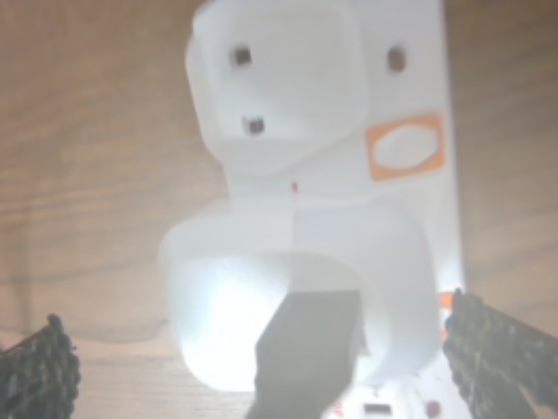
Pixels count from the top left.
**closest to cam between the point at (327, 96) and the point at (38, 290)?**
the point at (327, 96)

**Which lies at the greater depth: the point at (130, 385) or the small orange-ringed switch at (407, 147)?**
the point at (130, 385)

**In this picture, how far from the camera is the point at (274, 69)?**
10 cm

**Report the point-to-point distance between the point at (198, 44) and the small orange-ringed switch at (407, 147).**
6 cm

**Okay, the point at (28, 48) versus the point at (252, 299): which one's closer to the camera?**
the point at (252, 299)

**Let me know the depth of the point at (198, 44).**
10 cm

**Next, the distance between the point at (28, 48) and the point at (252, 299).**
14 cm

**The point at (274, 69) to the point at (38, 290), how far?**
16 cm

